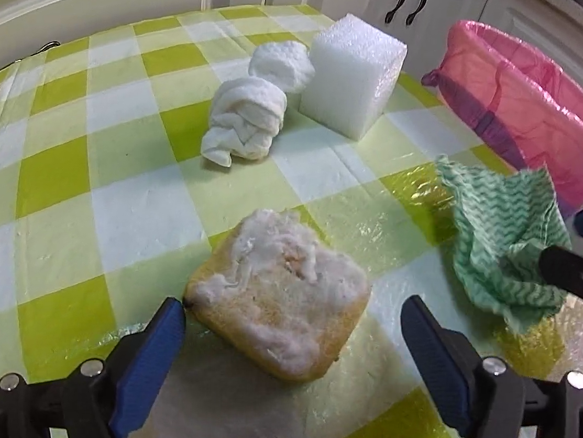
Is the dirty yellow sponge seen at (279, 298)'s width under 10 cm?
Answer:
yes
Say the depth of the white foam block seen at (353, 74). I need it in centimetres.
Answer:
From the lens, the white foam block seen at (353, 74) is about 18.3 cm away.
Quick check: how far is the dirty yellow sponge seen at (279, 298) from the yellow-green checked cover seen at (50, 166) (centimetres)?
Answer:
A straight line from the dirty yellow sponge seen at (279, 298) to the yellow-green checked cover seen at (50, 166) would be 18.0 cm long.
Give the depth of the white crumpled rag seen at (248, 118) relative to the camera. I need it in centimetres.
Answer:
The depth of the white crumpled rag seen at (248, 118) is 16.9 cm.
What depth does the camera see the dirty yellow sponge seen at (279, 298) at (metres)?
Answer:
The distance between the lens and the dirty yellow sponge seen at (279, 298) is 0.117 m.
